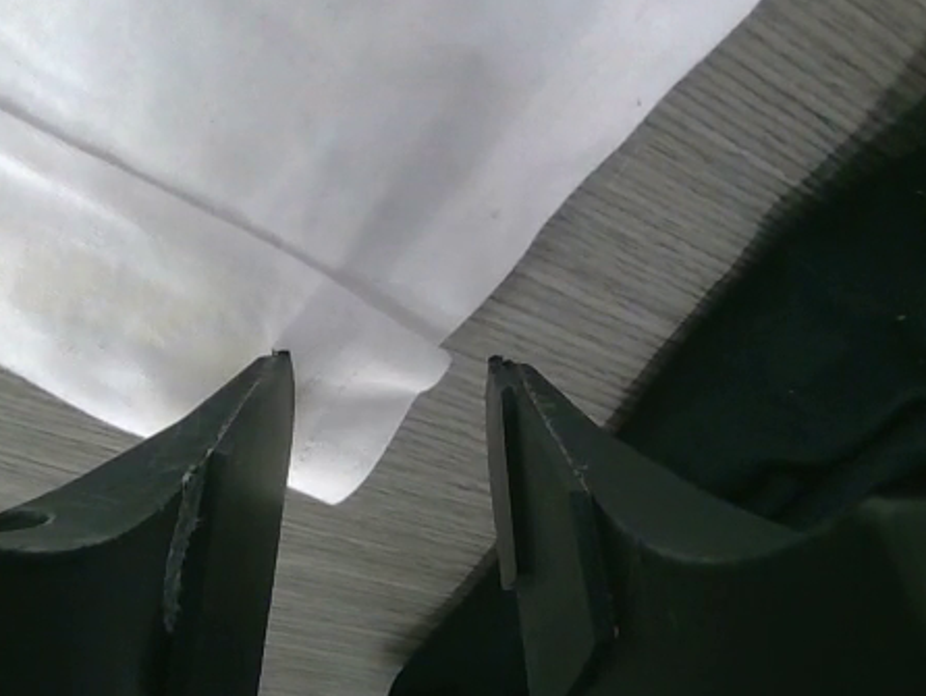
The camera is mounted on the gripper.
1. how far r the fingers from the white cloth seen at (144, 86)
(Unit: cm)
6.6 cm
